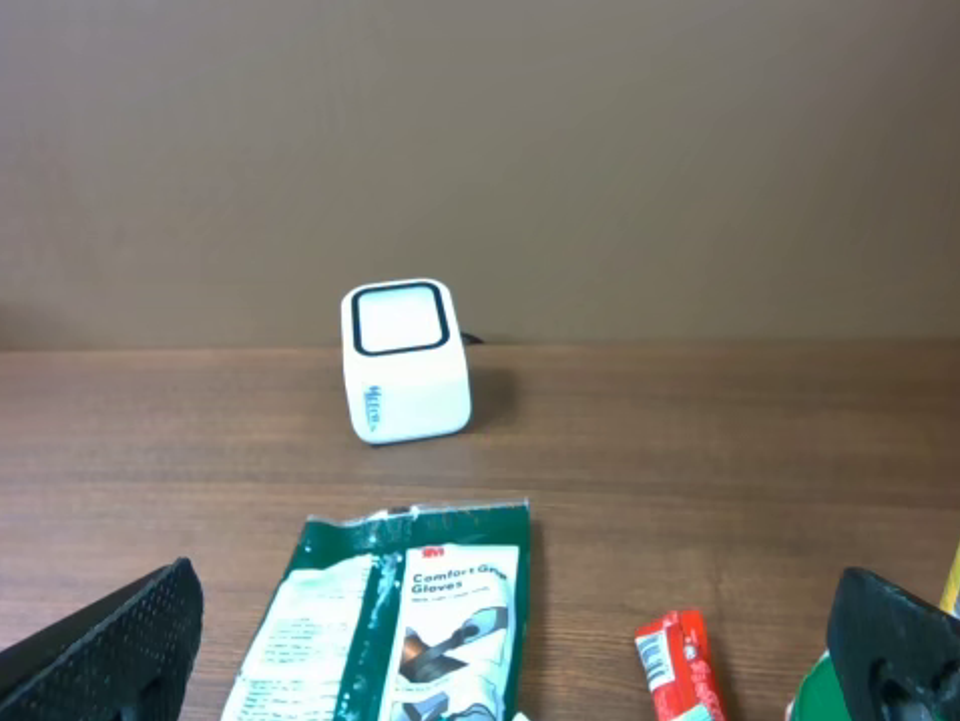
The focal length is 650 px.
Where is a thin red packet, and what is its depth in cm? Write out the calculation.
Pixel: (671, 641)
Edges: (647, 678), (710, 664)
Span in pixels = √((710 − 647)² + (678 − 664)²) = 65 px
Actual span ≈ 2.7 cm
Depth = focal length × actual span ÷ span in pixels = 650 × 2.7 ÷ 65 = 27.0 cm
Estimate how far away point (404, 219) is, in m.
0.597
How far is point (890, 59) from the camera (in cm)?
50.2
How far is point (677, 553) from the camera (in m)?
0.363
